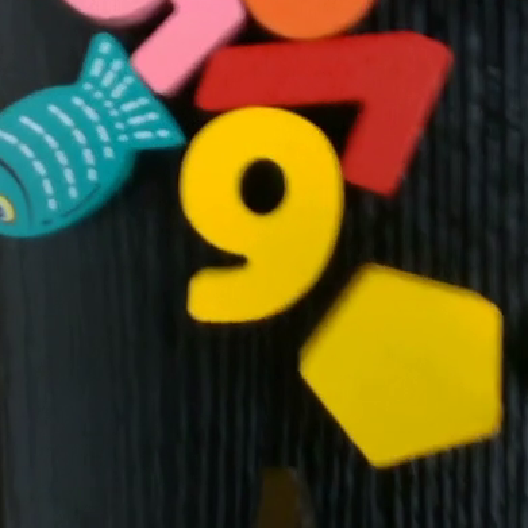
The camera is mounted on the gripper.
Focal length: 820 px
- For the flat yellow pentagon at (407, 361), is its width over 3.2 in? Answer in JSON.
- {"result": false}
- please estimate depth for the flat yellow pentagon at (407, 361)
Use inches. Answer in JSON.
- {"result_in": 5.6}
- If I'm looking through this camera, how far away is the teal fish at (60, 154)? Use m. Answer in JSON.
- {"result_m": 0.145}
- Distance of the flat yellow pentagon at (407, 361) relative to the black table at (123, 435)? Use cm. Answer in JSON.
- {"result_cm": 5.8}
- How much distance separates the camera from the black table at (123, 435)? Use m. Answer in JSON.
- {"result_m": 0.165}
